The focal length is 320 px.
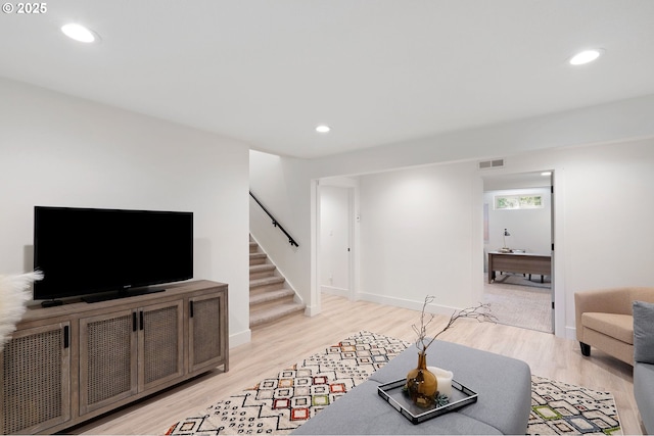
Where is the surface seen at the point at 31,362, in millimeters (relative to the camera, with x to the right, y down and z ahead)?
(-1820, 893, 1941)

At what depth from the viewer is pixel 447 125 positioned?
3.26 m

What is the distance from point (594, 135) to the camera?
276cm

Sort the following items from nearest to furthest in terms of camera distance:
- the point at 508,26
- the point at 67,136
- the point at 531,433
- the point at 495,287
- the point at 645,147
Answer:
the point at 508,26 < the point at 531,433 < the point at 67,136 < the point at 645,147 < the point at 495,287

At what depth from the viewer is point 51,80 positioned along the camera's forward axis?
2270 millimetres

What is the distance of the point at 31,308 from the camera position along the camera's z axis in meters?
2.20

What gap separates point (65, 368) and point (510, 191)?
9339 millimetres

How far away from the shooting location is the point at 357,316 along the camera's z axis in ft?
15.9

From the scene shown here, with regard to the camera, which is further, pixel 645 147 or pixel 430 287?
pixel 430 287

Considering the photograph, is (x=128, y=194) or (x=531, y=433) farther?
(x=128, y=194)

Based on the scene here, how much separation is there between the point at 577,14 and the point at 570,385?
2825 mm

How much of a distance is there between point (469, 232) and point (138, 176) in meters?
4.26

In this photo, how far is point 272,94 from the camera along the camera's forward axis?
8.22ft

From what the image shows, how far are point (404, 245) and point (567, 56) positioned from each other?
3.69 metres

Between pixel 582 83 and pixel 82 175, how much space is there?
3.96 m

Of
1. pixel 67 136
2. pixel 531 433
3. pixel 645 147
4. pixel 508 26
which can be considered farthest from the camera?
pixel 645 147

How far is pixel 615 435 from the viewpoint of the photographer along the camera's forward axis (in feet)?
6.74

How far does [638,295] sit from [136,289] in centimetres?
480

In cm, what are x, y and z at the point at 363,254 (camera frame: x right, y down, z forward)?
(67, 68, 586)

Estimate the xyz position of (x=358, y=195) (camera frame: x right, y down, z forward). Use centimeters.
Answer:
(58, -42, 586)

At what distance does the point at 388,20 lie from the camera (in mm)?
1606

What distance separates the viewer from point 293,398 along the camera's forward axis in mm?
2527

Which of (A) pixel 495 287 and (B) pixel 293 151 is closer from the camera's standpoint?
(B) pixel 293 151
